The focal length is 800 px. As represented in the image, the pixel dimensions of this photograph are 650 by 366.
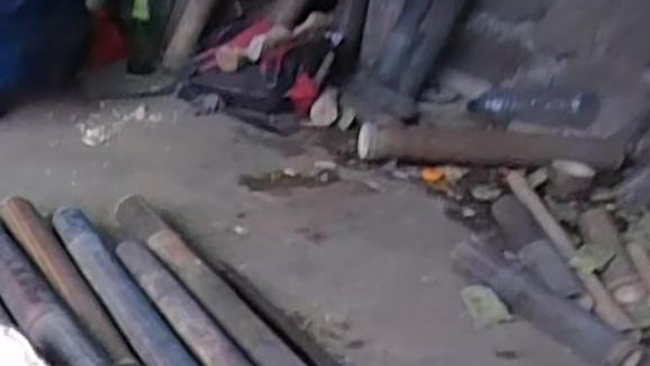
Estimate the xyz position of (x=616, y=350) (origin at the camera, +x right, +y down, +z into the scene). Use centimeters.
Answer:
(36.0, 21.4, 106.8)

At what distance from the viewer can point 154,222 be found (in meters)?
1.203

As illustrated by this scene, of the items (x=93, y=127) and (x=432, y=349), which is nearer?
(x=432, y=349)

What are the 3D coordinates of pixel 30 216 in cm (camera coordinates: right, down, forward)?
(-43.5, 4.7, 113.2)

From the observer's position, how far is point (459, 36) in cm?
171.0

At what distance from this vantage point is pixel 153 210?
1210mm

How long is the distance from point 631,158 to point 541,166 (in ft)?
0.517

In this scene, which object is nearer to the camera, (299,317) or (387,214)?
(299,317)

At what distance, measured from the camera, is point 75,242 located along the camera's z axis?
1086mm

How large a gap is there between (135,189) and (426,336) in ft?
1.698

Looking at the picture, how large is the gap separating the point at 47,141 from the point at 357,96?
24.41 inches

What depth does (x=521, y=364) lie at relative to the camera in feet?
3.440

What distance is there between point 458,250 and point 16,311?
65.8cm

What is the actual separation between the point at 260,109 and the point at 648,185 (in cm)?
71.9

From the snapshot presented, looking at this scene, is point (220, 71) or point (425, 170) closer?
point (425, 170)

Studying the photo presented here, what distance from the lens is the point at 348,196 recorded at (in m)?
1.407

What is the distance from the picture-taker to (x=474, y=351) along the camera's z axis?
106.2 cm

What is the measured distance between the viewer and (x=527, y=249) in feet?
4.096

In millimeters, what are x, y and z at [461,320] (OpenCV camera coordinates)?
(182, 188, 1120)

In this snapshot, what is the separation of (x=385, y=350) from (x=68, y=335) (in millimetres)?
413

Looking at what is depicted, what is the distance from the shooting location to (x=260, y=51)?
1.688 metres

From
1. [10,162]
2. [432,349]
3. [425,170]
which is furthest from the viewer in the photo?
[425,170]

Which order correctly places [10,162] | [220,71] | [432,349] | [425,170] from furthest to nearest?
[220,71]
[425,170]
[10,162]
[432,349]
